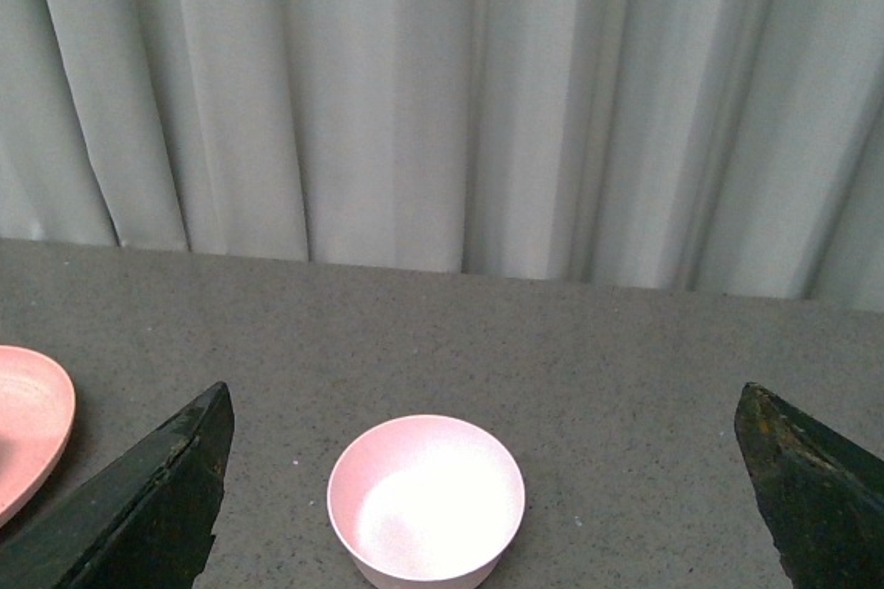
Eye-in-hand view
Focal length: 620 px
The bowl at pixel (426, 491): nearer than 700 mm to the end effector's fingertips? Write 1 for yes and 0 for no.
1
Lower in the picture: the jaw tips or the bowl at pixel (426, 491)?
the bowl at pixel (426, 491)
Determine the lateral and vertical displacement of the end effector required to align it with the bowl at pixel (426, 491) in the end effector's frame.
left 6 mm, down 283 mm
